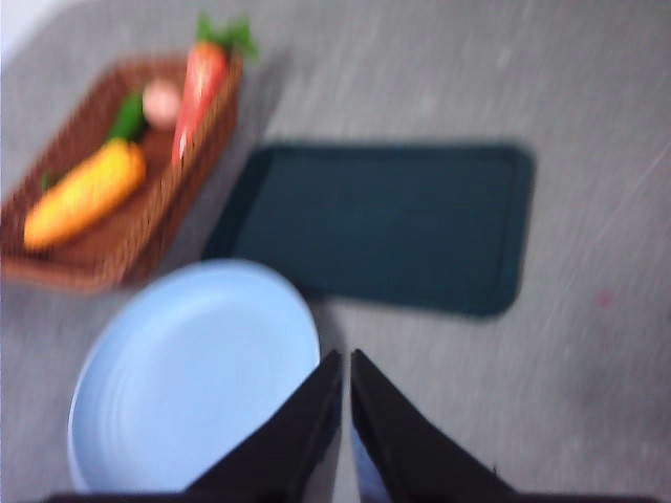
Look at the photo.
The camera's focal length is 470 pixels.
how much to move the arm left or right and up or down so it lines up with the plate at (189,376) Left by 5 inches, down by 6 inches.
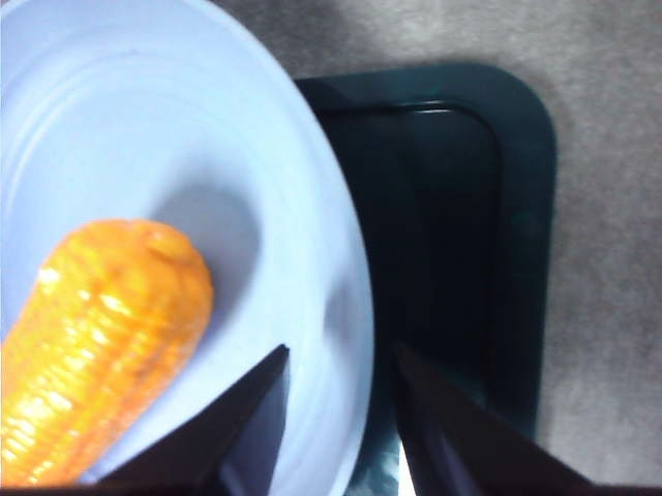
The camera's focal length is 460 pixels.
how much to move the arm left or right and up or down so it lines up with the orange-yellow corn Left by 3 inches, up by 0 inches.
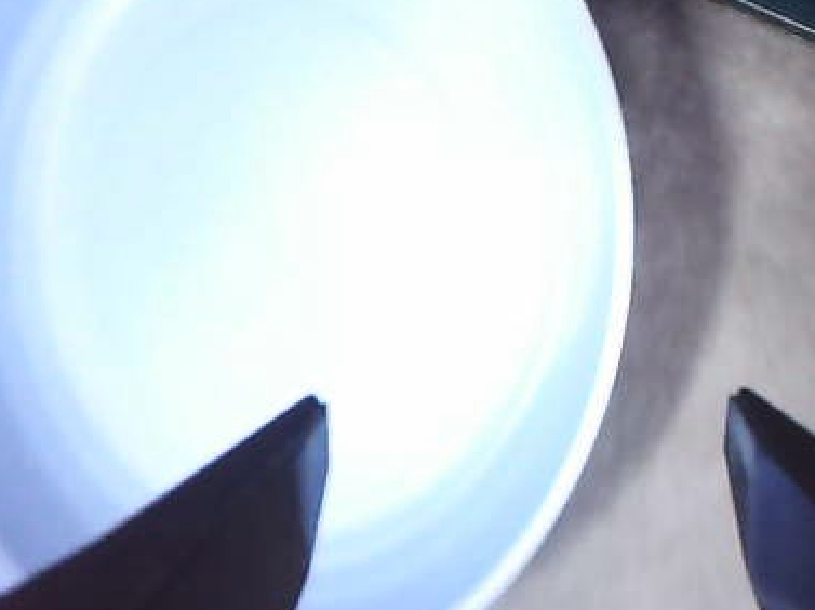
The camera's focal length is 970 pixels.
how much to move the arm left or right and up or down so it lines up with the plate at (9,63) Left by 5 inches, up by 0 inches.
